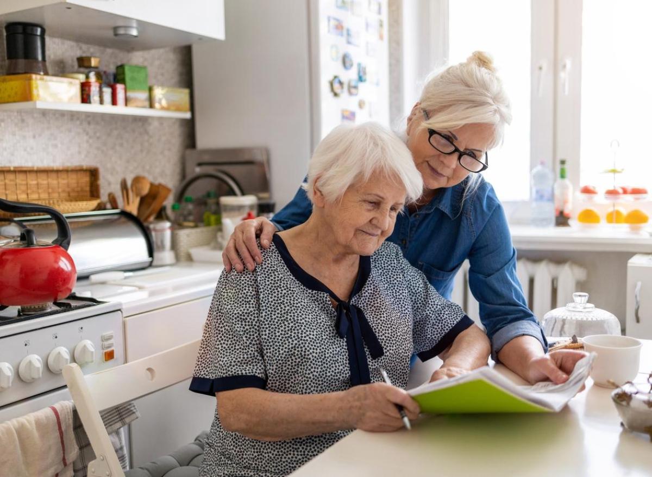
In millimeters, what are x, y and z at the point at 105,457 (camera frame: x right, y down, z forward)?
(-409, 406, 1217)

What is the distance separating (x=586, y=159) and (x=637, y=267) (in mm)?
789

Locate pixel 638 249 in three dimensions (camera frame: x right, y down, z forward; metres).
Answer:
(1.18, 0.04, 2.48)

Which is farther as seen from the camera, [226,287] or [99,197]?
[99,197]

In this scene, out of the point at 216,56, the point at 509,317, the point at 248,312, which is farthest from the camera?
the point at 216,56

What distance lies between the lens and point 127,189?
8.41 feet

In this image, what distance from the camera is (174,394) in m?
2.08

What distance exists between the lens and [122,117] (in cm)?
262

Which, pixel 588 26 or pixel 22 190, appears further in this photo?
pixel 588 26

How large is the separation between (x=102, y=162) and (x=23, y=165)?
1.15 ft

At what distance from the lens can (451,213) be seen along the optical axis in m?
1.56

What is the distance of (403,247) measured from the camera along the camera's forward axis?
5.25 ft

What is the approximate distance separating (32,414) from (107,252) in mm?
834

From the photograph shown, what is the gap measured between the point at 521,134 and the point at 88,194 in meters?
1.89

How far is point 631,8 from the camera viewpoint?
2742 millimetres

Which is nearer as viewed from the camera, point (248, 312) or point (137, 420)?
point (248, 312)

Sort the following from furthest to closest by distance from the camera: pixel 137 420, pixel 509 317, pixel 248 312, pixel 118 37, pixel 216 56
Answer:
pixel 216 56, pixel 118 37, pixel 137 420, pixel 509 317, pixel 248 312

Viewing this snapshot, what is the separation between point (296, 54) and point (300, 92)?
15 cm

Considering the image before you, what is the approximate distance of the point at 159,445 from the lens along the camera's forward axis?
204cm

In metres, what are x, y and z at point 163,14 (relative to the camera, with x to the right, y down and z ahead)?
(-0.55, -0.76, 2.22)

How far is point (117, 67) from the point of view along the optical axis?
241cm

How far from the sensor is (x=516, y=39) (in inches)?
117

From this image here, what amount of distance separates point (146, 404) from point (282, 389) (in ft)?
3.11
